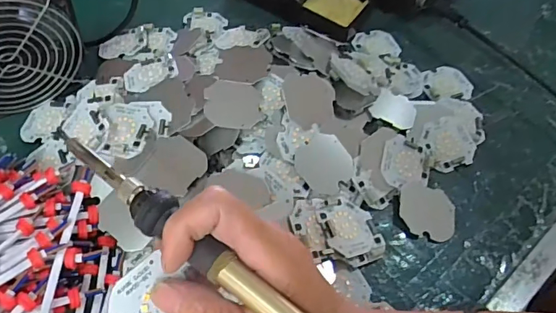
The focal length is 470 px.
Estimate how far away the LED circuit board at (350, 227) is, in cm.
36.0
